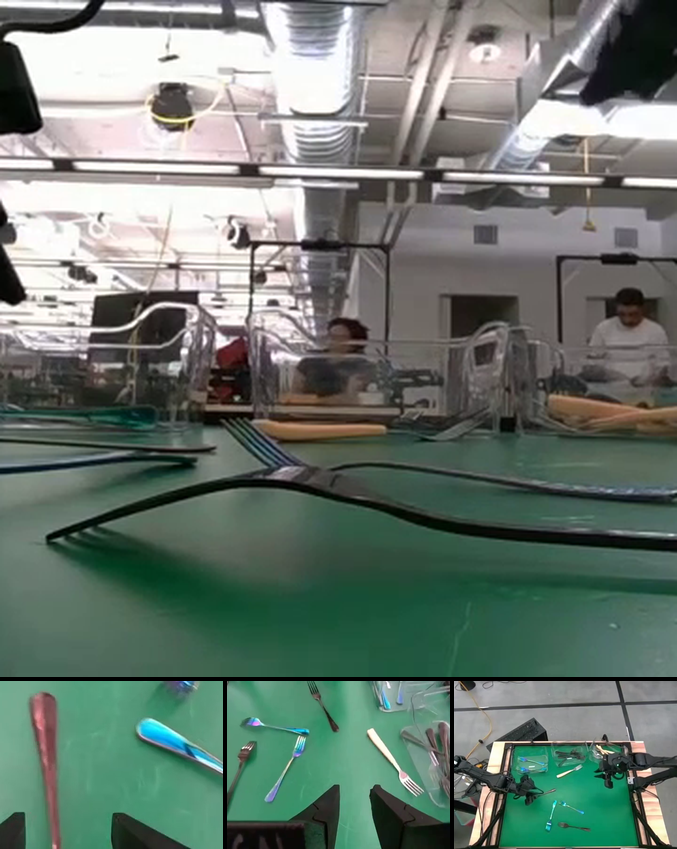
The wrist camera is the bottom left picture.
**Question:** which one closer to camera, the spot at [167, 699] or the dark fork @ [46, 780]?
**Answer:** the dark fork @ [46, 780]

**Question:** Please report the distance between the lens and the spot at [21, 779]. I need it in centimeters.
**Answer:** ~19.3 centimeters

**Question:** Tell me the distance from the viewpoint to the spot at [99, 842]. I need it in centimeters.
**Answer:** ~19.5 centimeters

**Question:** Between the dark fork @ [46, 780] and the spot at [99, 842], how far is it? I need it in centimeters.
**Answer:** ~5.3 centimeters

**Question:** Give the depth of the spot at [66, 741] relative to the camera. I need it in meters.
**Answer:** ~0.214 meters

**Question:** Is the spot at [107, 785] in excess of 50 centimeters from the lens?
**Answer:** no

